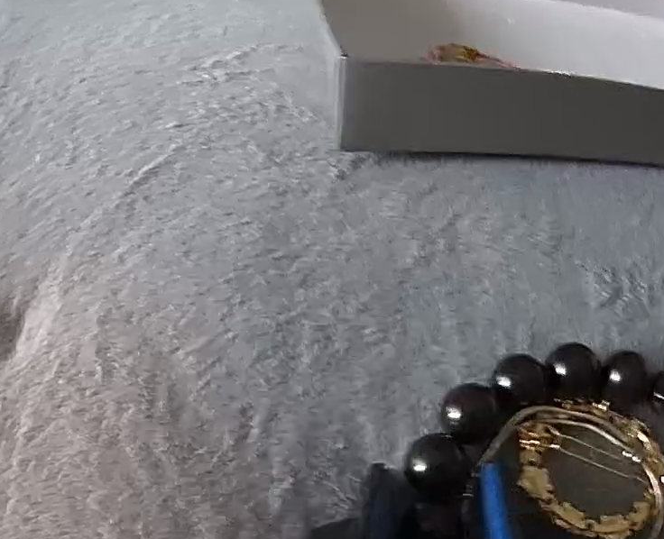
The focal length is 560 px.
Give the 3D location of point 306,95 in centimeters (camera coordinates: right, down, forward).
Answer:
(-1.2, -7.1, 21.9)

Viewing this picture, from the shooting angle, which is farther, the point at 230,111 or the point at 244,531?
the point at 230,111

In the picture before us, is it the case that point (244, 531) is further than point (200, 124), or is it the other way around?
point (200, 124)

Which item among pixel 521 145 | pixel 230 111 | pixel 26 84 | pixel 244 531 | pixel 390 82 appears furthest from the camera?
pixel 26 84

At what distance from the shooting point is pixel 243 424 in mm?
125

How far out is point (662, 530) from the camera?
103mm

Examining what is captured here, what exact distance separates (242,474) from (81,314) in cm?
6.8

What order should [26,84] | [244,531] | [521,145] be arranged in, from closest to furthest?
[244,531]
[521,145]
[26,84]

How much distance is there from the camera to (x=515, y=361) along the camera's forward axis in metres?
0.12

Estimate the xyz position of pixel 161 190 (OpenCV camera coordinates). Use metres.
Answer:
(-0.058, -0.027, 0.180)

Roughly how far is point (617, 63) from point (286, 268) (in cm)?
22.4

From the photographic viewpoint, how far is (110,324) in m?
0.14

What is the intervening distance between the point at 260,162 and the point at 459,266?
78mm

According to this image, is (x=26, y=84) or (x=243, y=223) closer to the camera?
(x=243, y=223)

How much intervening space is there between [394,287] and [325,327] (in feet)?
0.08

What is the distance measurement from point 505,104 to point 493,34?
4.79 inches

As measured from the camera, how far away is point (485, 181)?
7.22 inches

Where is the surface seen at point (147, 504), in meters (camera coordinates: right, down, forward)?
(-0.043, 0.050, 0.111)

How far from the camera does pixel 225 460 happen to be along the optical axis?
11.9 centimetres

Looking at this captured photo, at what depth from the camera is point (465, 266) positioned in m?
0.16

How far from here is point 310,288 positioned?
0.15 metres

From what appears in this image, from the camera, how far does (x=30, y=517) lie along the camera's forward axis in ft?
0.35

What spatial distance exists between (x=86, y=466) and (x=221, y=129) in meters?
0.13
